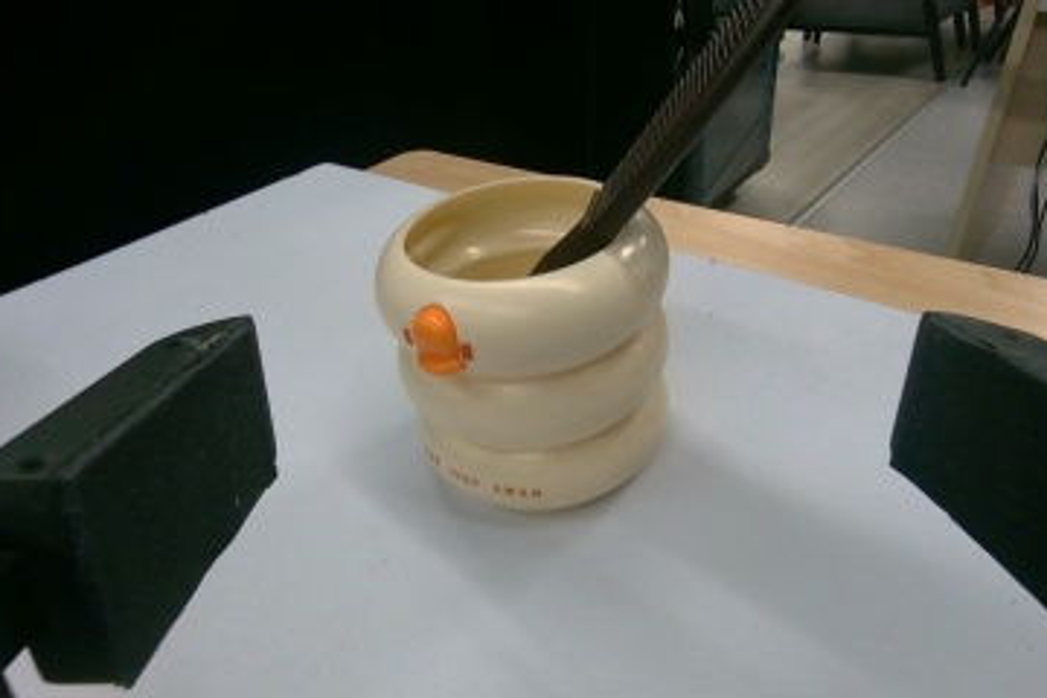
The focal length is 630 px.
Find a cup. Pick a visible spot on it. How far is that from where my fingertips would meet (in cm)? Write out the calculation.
Where the fingertips would meet: at (587, 385), depth ≈ 11.2 cm
Cup: at (527, 350), depth ≈ 19.1 cm
Forward = object depth - fingertip depth = 19.1 - 11.2 = 7.9 cm
Right of the fingertips ≈ -1.2 cm
Down from the fingertips ≈ -0.6 cm
Straight-line distance = √(forward² + right² + down²) = √(7.9² + (-1.2)² + (-0.6)²) = 8.0 cm
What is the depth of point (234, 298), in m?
0.40
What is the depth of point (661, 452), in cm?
25.9
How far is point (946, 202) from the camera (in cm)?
183.9
